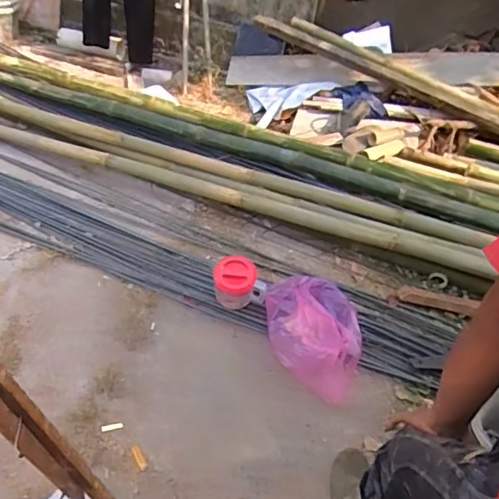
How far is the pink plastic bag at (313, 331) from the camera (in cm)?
149.9
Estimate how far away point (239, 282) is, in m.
1.509
